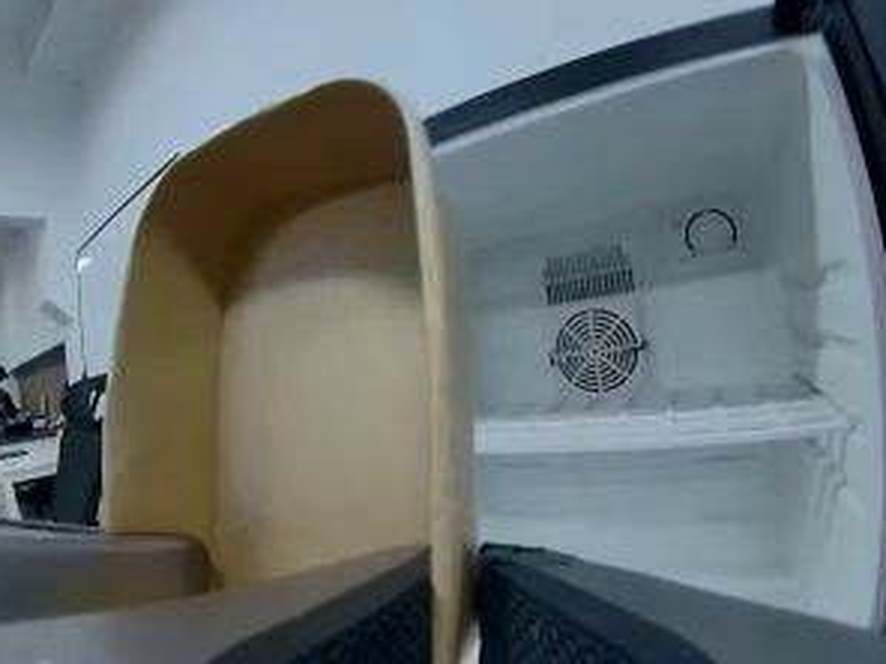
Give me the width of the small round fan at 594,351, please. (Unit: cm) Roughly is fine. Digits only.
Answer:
8
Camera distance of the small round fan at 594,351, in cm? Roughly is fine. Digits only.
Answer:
43
